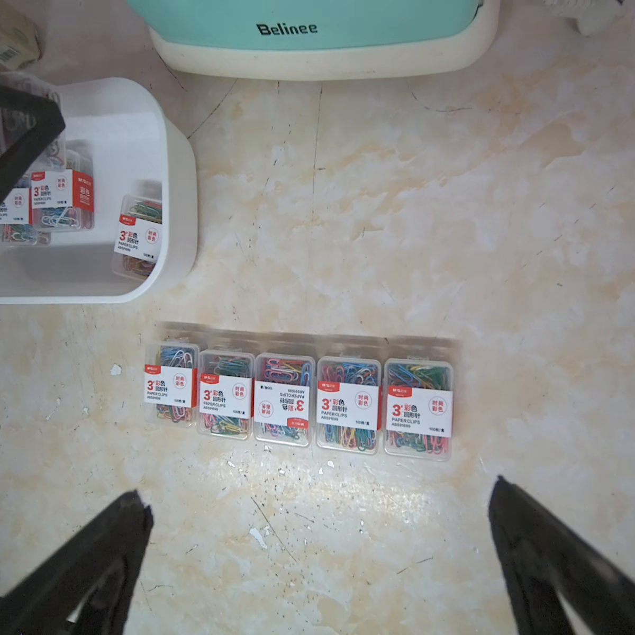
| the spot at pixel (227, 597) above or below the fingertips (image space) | Below |
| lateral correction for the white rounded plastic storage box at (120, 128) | Left |
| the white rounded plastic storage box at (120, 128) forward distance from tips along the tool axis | 305 mm |
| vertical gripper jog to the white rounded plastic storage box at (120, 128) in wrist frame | Up 79 mm |
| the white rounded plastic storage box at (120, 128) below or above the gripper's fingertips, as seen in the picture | Above |
